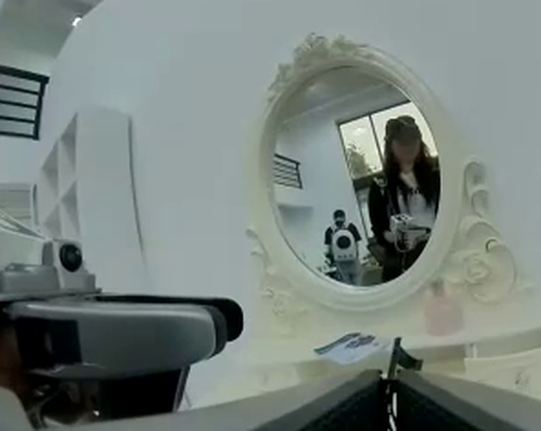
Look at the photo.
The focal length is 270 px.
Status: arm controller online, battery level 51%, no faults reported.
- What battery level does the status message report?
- The battery level is reported as 51%.
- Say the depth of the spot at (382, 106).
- 603 millimetres
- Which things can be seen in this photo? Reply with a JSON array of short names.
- ["oval mirror", "cream dressing table", "pink bottle", "flat packet", "white shelves", "black railing", "people reflected in the mirror", "grey and black device"]
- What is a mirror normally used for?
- A mirror is normally used for looking at your own reflection.
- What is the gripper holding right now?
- Nothing that can be seen
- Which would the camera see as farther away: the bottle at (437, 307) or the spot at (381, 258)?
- the spot at (381, 258)
